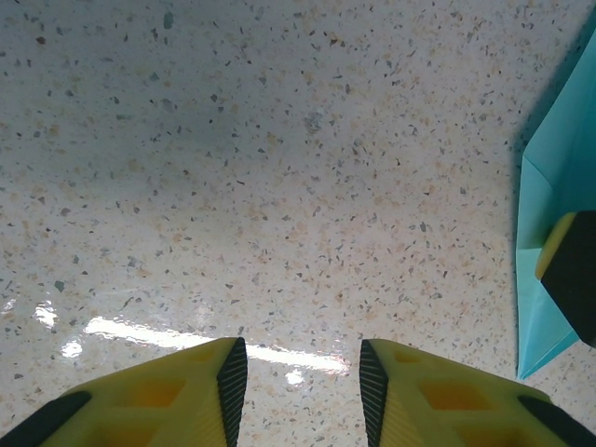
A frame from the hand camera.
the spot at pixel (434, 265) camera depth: 18 centimeters
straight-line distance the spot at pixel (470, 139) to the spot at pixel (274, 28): 10 centimeters
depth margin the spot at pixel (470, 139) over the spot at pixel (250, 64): 3 centimeters
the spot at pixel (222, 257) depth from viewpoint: 15 centimeters
